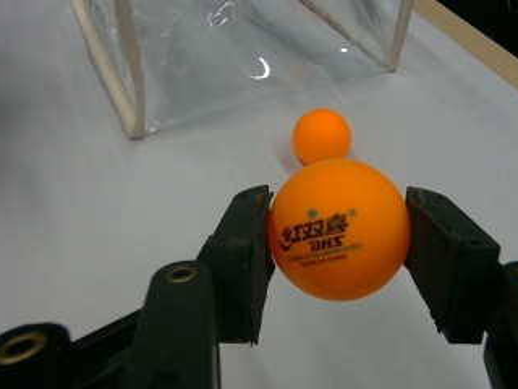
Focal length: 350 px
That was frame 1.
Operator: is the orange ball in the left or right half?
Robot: Right.
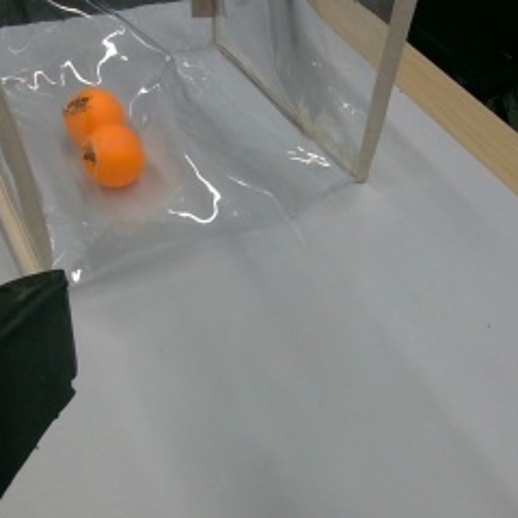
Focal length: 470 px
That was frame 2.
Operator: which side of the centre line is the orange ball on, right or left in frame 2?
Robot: Left.
